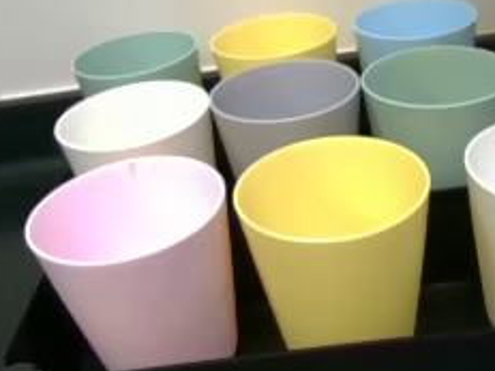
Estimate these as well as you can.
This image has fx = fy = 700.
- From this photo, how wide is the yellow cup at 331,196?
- I'd put it at 62 mm.
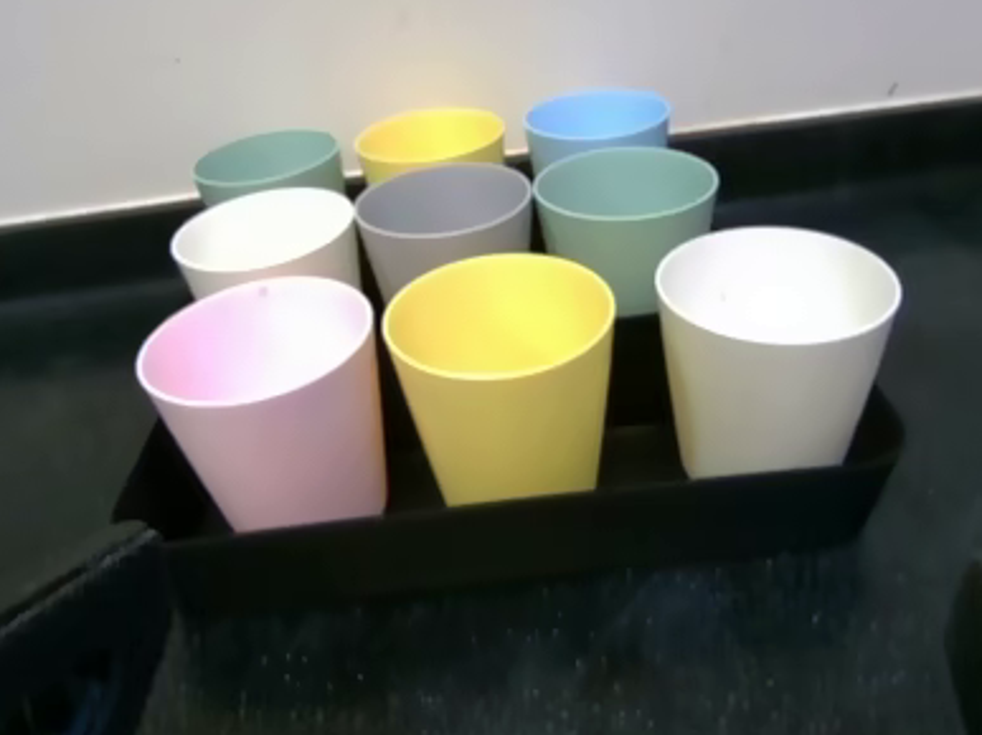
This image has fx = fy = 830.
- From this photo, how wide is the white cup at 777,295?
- I'd put it at 66 mm.
